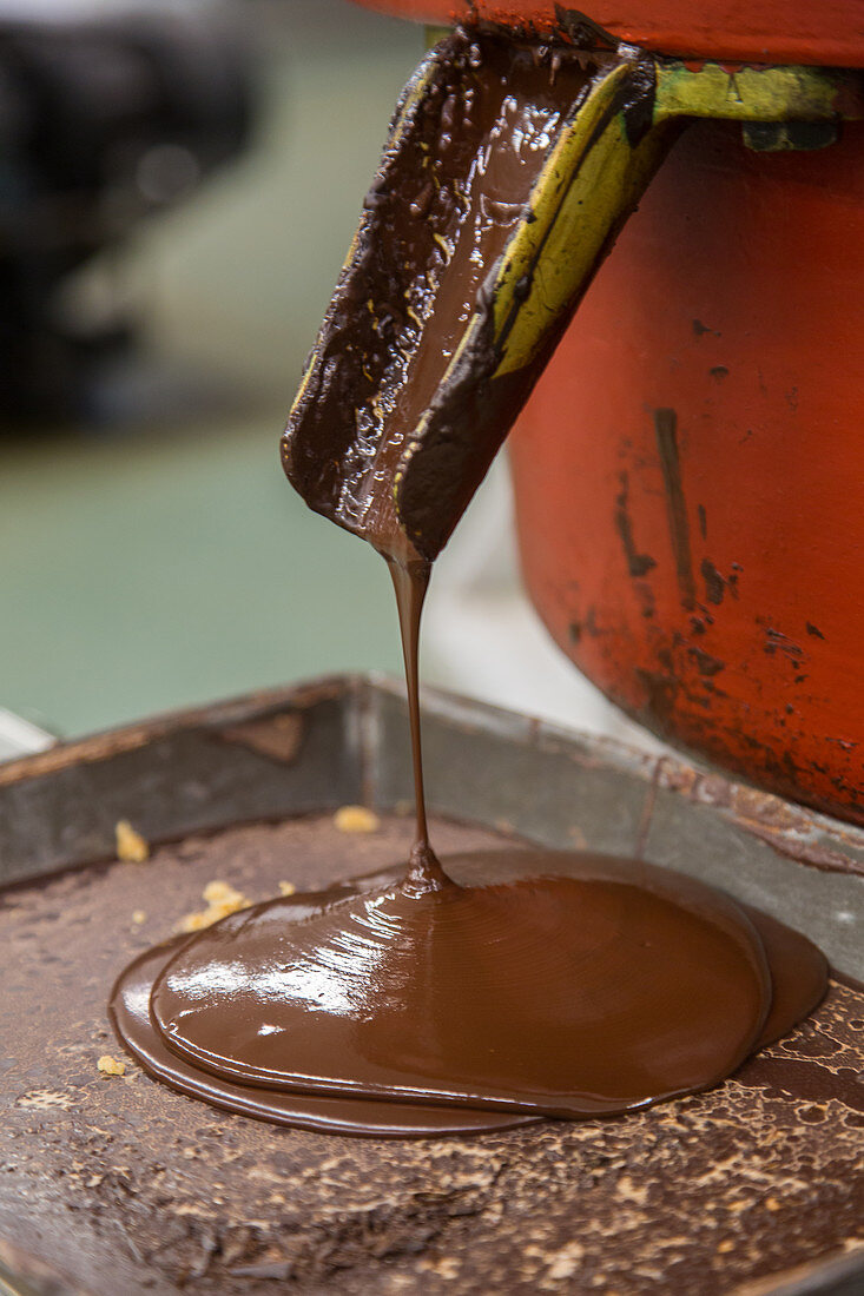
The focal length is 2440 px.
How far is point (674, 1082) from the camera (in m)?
0.74
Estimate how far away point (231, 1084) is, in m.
0.75
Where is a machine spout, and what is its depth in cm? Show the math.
Position in the image: (489, 259)
Endpoints: (310, 504), (645, 57)
Size in pixels = √((645 - 310)² + (504 - 57)²) = 559 px
True size ≈ 17.0 cm
Depth = focal length × true size / size in pixels = 2440 × 17.0 / 559 = 74.2 cm
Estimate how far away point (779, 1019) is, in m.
0.78
